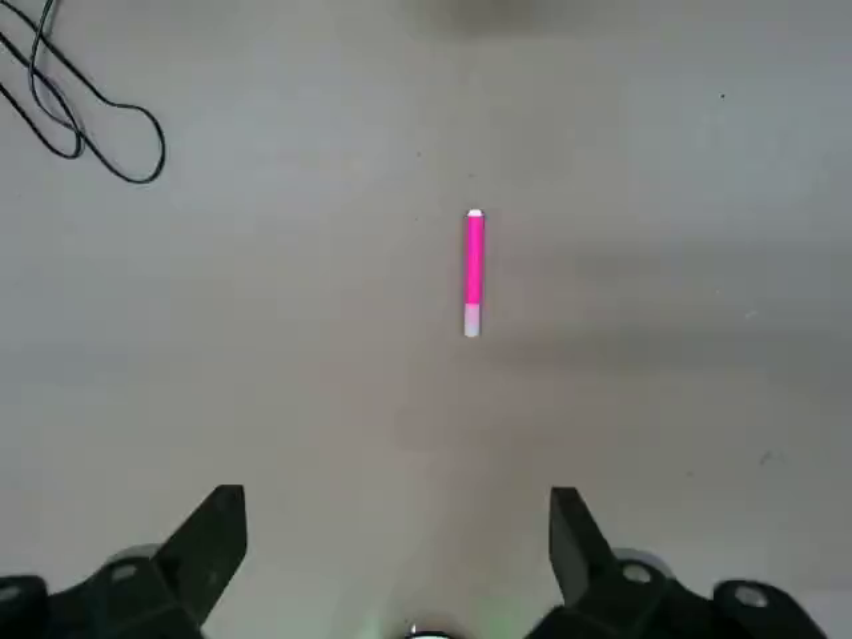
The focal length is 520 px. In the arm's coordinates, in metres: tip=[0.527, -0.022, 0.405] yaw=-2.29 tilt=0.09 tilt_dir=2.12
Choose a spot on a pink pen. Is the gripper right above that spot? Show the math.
Pink pen: at (474, 216)
Spot straight below the gripper: (437, 291)
Error right in the picture ≈ 0.038 m
Error up in the picture ≈ 0.078 m
Picture right, in the arm's axes = (cos(yaw), sin(yaw)) = (cos(-2.29), sin(-2.29)) = (-0.659, -0.752)
Picture up, in the arm's axes = (-sin(yaw), cos(yaw)) = (0.752, -0.659)
Move = error right × picture right + error up × picture up = 0.038 × (-0.659, -0.752) + 0.078 × (0.752, -0.659) = (0.034, -0.080) m
Target = tip + move = (0.527, -0.022) + (0.034, -0.080) = (0.561, -0.102) m
Length of the move = √(0.034² + (-0.080)²) = 0.087 m
Lined up (within 0.02 m)? 0.087 ≥ 0.02, so no
